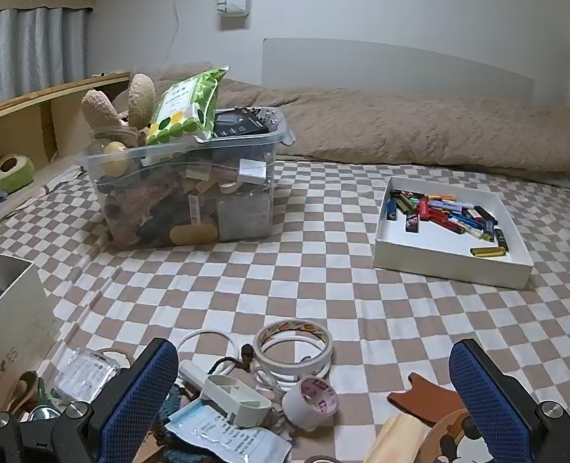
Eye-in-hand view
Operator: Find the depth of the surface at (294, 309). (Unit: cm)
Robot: Estimated at 41.2 centimetres.
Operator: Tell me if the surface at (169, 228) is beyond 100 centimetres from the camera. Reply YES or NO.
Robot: NO
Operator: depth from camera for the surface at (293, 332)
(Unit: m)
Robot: Estimated at 0.375 metres.
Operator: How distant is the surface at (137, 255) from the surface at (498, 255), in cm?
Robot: Straight line: 66.9 centimetres.
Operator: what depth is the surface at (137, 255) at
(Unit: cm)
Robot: I'd say 55.0 centimetres.
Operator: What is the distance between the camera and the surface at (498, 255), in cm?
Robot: The surface at (498, 255) sits about 49.4 centimetres away.
